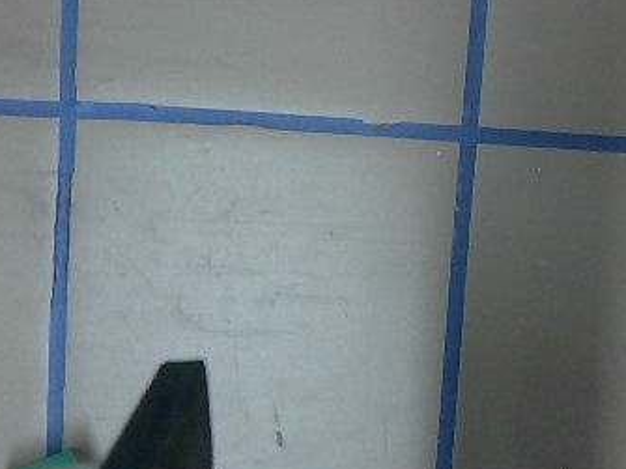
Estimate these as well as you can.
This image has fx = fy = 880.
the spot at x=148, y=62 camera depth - 20.6 in
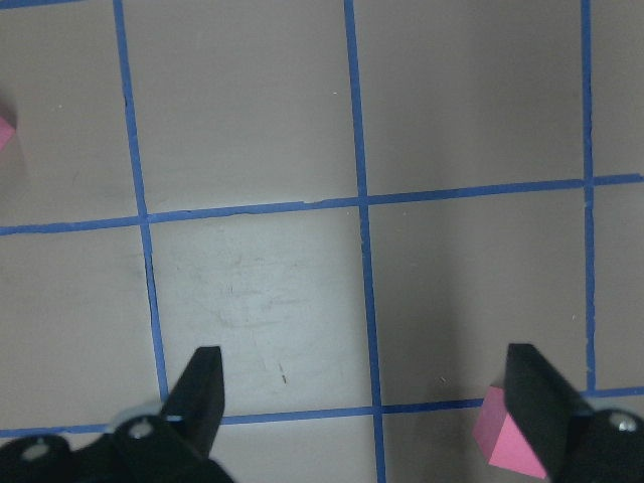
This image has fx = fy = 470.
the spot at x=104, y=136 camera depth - 19.7 in
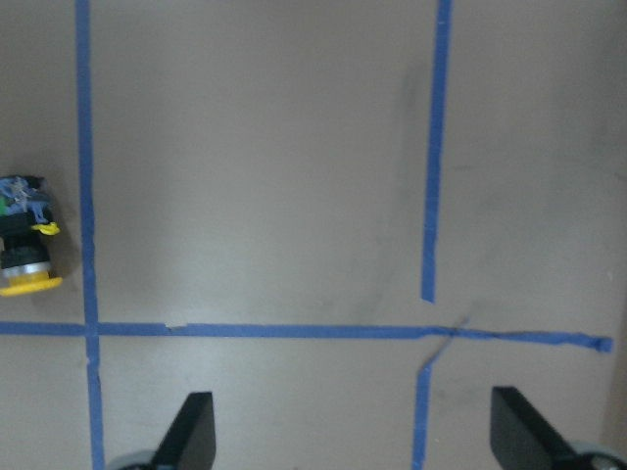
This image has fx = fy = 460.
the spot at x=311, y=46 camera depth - 12.1 in
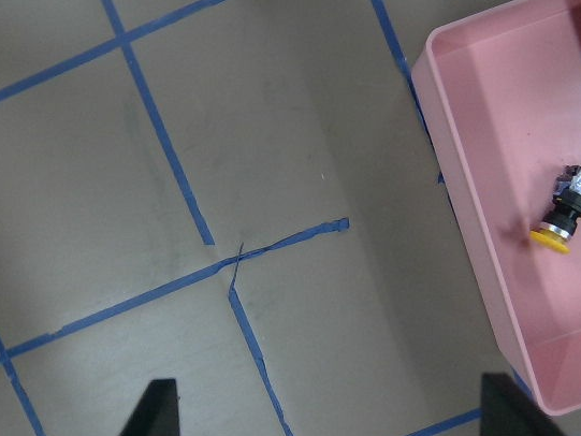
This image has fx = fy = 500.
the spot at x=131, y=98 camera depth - 18.9 in
